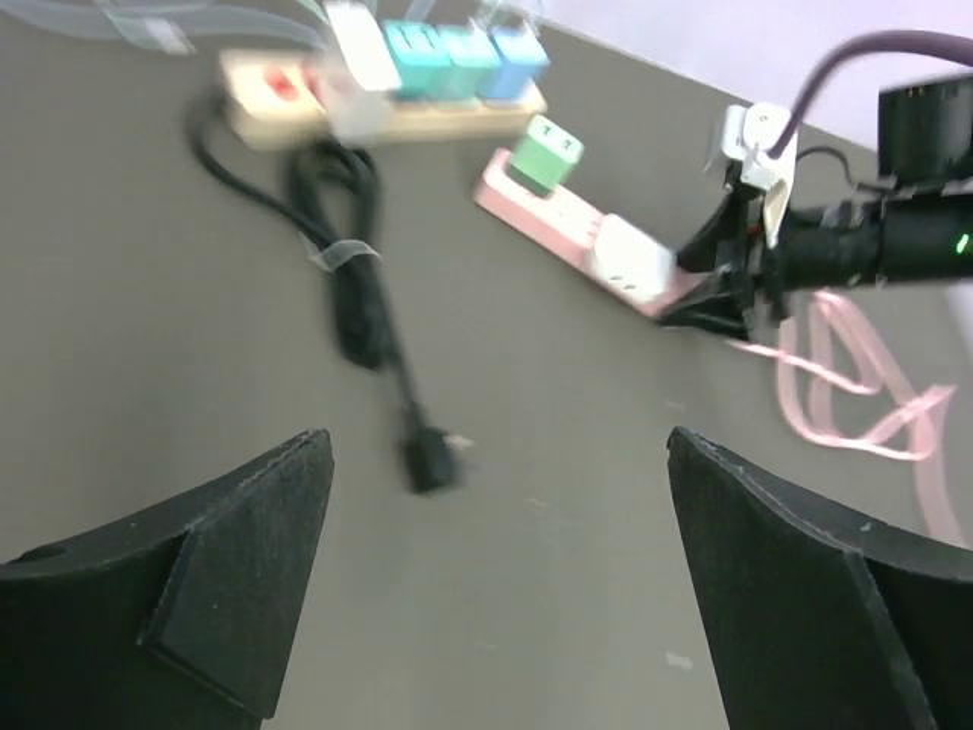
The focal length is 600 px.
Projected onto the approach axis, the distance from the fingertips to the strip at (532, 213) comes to 299 millimetres.
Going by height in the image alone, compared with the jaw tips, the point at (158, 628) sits lower.
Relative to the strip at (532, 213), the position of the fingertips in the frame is lower.
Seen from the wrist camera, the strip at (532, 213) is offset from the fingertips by 25 millimetres to the right.
